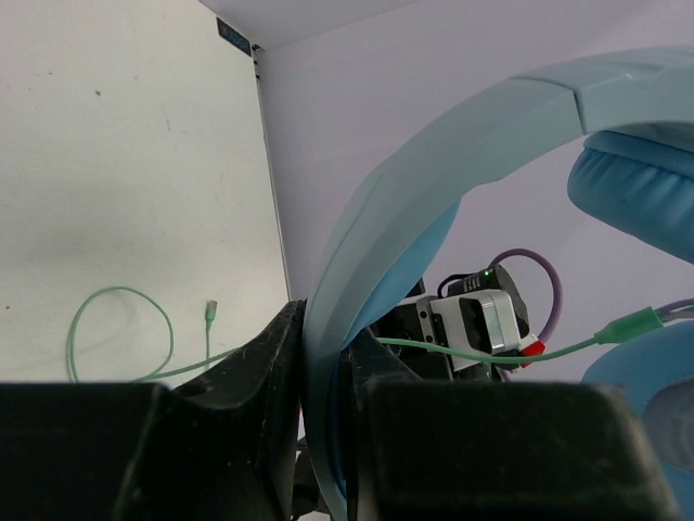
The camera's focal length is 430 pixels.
- Give the depth of point (60, 371) relative to the camera. I need it in centimetres. Digits only.
= 41
- Estimate the real-world distance between point (511, 195) and point (60, 371). I need it in centimetres. Digits only.
= 72
- distance camera point (34, 320)
I need it in centimetres. Digits only.
= 39
- So how far away from us is point (645, 347) in this picture, in centimetres? Digits only.
= 17
- Less than 40cm from the camera: is that where point (489, 63) is? Write 1 for yes and 0 for no.
= 0
- Where along the depth axis is point (284, 333), counting from the camera, in centimetres? Digits only.
= 11
- Tell me how far it is between point (645, 347) and point (233, 103). I need it in centimetres. Digits only.
= 74
- Checking: how far is point (489, 63) from point (284, 333), in centimetres? Digits only.
= 82
